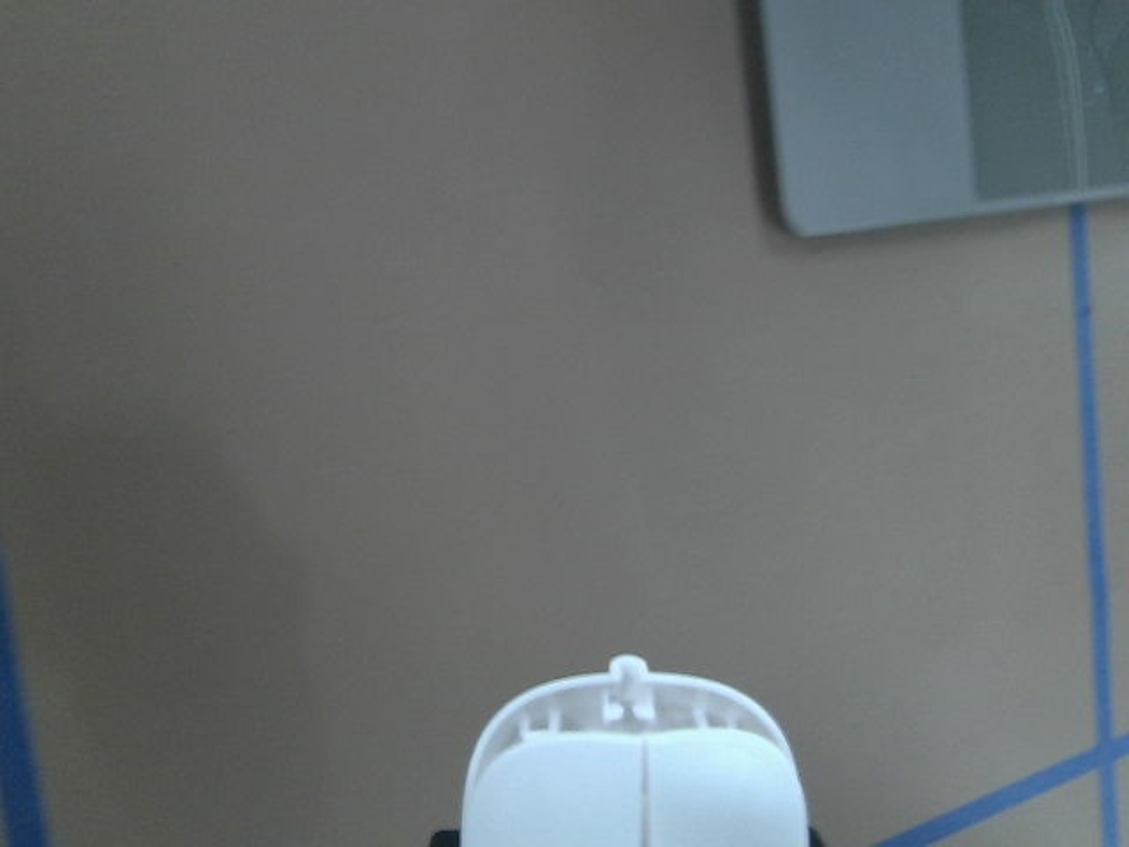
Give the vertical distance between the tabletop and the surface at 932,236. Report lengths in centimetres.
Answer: around 0.0 cm
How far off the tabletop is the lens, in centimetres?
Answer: around 25.5 cm
